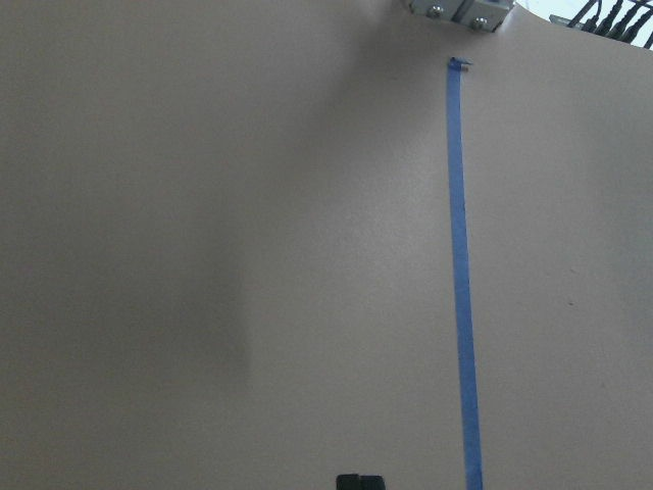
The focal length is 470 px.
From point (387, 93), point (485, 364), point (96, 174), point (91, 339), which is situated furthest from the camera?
point (387, 93)

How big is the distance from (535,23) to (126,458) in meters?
0.38

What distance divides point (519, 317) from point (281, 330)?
141 millimetres

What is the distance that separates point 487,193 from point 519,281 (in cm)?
5.8

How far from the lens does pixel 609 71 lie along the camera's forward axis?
35.8 centimetres

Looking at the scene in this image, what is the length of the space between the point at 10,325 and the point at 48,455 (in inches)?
2.35

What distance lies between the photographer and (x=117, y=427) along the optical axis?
0.693 feet

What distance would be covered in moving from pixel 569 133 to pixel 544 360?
0.530ft

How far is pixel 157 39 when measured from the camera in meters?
0.27

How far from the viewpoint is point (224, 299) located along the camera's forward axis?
23.9cm

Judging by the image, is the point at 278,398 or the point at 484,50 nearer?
the point at 278,398

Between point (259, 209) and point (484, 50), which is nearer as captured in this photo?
point (259, 209)

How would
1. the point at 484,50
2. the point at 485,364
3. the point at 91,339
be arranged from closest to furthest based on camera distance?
1. the point at 91,339
2. the point at 485,364
3. the point at 484,50

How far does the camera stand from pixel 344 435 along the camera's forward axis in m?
0.23

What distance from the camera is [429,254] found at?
0.28 meters

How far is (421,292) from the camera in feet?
0.88

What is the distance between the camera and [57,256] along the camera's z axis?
225 mm

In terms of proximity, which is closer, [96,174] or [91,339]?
[91,339]

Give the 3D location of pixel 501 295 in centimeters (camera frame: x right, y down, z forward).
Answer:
(10.3, 2.8, 27.9)

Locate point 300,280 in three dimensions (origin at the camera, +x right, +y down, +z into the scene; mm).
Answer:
(-14, 17, 252)

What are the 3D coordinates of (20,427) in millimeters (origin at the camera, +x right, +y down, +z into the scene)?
(-131, 77, 202)

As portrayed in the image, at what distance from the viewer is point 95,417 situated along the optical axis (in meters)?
0.21

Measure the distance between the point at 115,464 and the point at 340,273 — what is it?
5.44 inches
